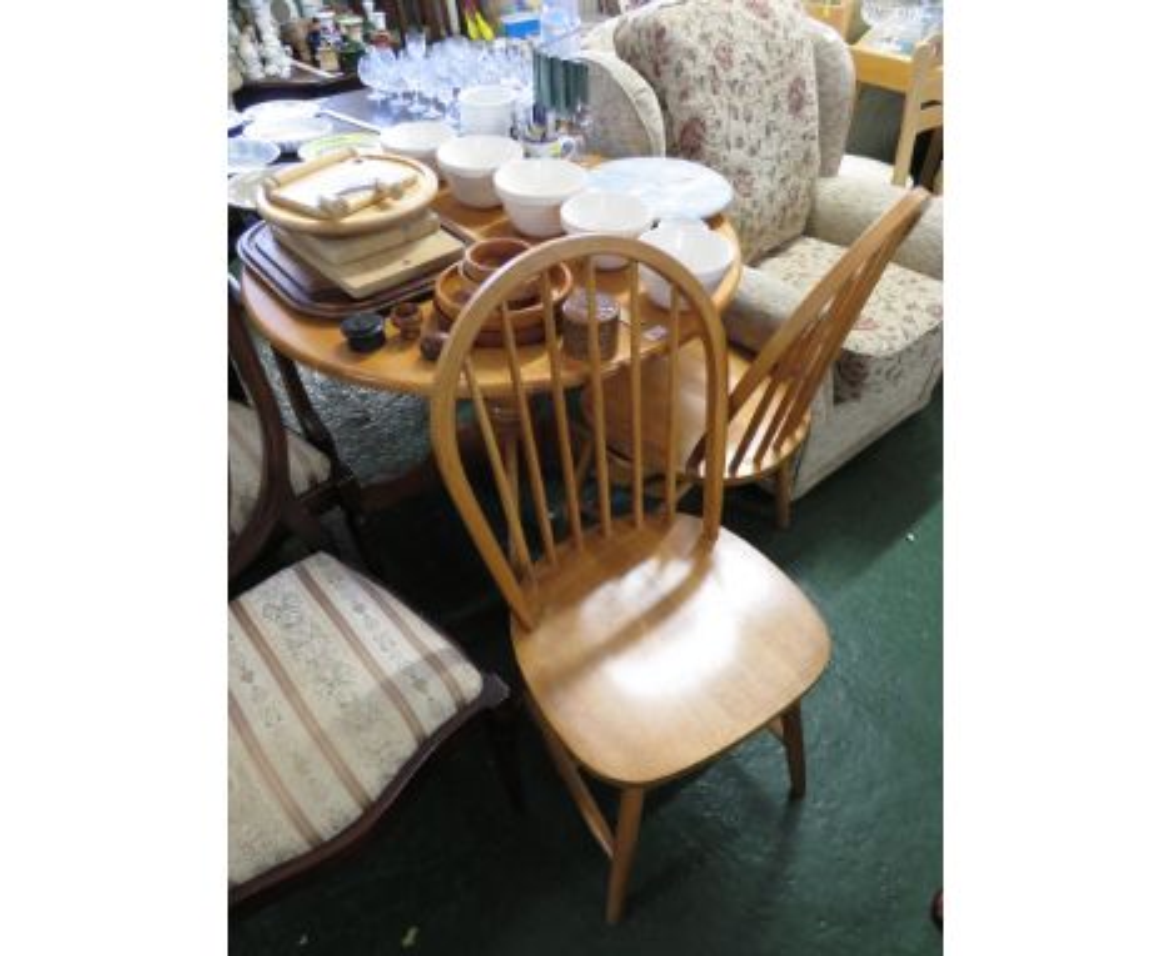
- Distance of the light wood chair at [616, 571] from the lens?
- 50.3 in
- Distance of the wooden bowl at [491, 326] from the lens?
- 47.9 in
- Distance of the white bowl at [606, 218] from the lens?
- 54.0 in
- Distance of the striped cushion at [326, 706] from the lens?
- 42.6 in
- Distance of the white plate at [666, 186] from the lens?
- 62.6 in
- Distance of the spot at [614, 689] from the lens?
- 44.7 in
